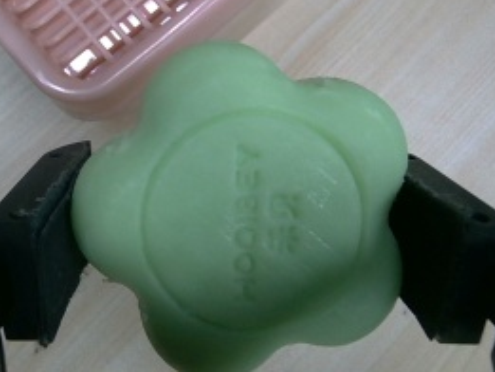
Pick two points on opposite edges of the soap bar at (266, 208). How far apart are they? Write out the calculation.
Actual span ~ 5.8 cm
Endpoints: (75, 199), (385, 215)
Span in the image = sqrt((385 - 75)**2 + (215 - 199)**2) = 310 px
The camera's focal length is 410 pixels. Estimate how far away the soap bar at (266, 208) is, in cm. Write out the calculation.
Distance from the camera = focal length * actual span / span in the image = 410 * 5.8 / 310 = 7.7 cm
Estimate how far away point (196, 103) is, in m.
0.07
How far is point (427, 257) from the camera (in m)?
0.08
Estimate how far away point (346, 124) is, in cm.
7.2
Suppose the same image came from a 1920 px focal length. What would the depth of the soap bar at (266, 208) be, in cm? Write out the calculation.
Distance from the camera = focal length * actual span / span in the image = 1920 * 5.8 / 310 = 35.9 cm
